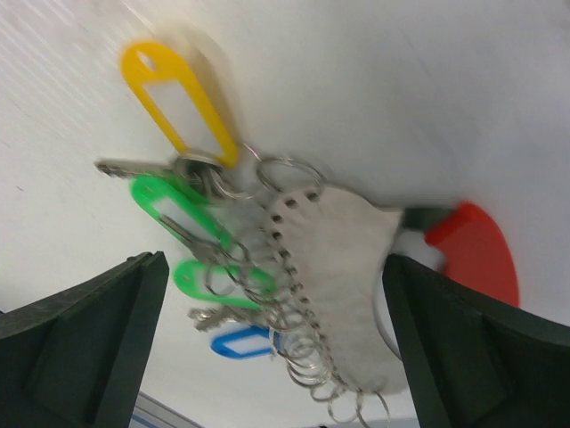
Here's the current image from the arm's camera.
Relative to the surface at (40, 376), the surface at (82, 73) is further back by 49 millimeters.
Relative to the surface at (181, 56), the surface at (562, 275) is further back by 34 millimeters.
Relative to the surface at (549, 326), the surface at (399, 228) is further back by 62 millimeters.
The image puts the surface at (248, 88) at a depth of 113 millimeters.
